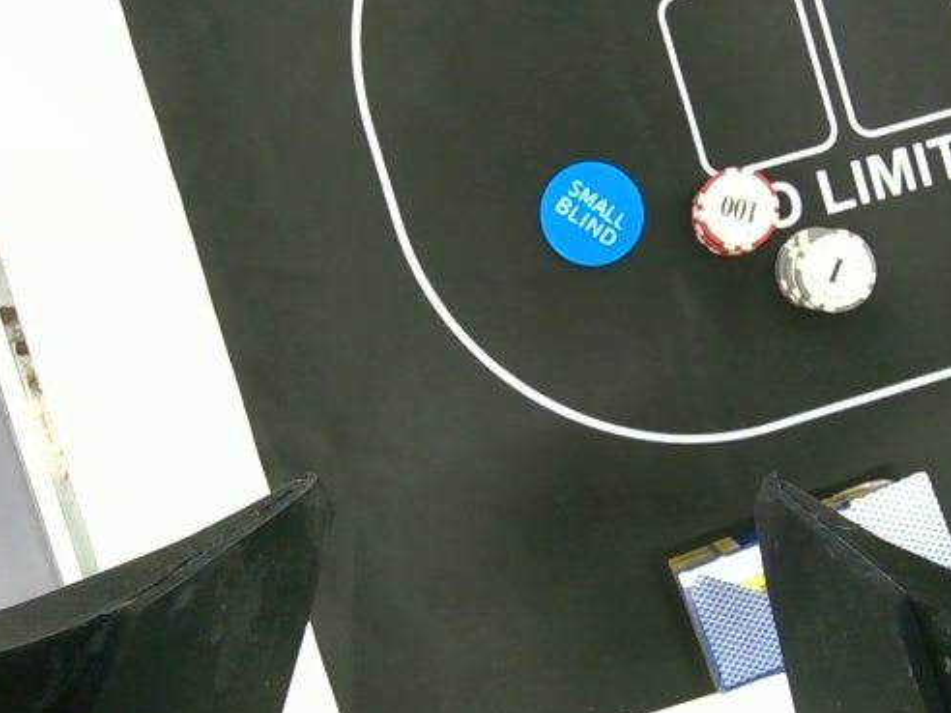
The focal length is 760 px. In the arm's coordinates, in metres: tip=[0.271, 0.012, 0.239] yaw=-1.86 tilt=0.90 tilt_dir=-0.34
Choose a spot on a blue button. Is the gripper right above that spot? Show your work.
Blue button: at (592, 213)
Where the gripper would land: (534, 454)
Error right in the picture ~ 0.028 m
Error up in the picture ~ 0.117 m
Picture right, in the arm's axes = (cos(yaw), sin(yaw)) = (cos(-1.86), sin(-1.86)) = (-0.285, -0.958)
Picture up, in the arm's axes = (-sin(yaw), cos(yaw)) = (0.958, -0.285)
Move = error right * picture right + error up * picture up = 0.028 * (-0.285, -0.958) + 0.117 * (0.958, -0.285) = (0.104, -0.060) m
Target = tip + move = (0.271, 0.012) + (0.104, -0.060) = (0.375, -0.048) m
Distance to move = sqrt(0.104**2 + (-0.060)**2) = 0.120 m
Lined up (within 0.02 m)? 0.120 >= 0.02, so no
